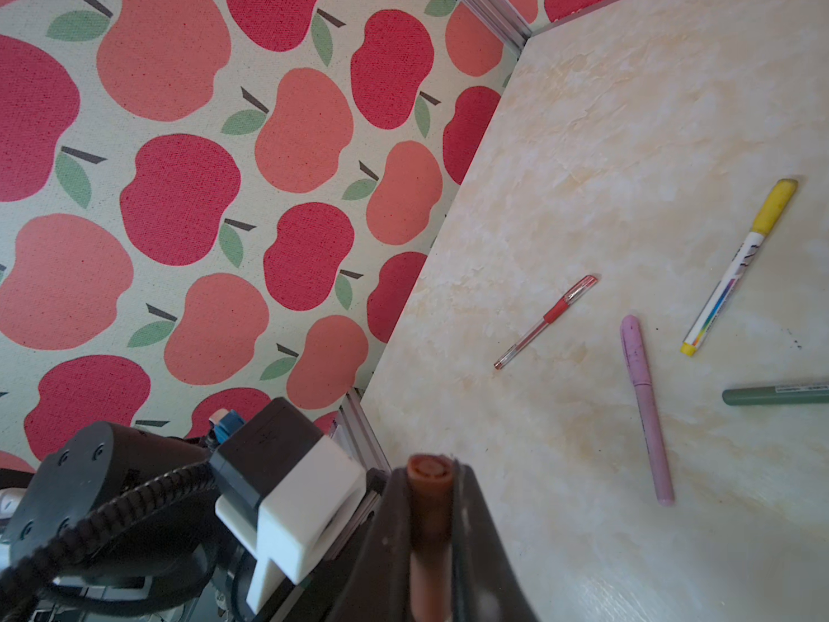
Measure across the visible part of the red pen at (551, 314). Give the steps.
True size ~ 15.2 cm
Edges: (494, 367), (594, 275)
Size in the image = sqrt((594 - 494)**2 + (367 - 275)**2) = 136 px
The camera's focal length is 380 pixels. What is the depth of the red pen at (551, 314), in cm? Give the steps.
Distance = focal length * true size / size in the image = 380 * 15.2 / 136 = 42.5 cm
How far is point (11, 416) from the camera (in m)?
0.534
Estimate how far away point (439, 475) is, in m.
0.087
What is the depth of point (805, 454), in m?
0.229
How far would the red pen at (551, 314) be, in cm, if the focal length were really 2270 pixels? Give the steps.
Distance = focal length * true size / size in the image = 2270 * 15.2 / 136 = 253.7 cm
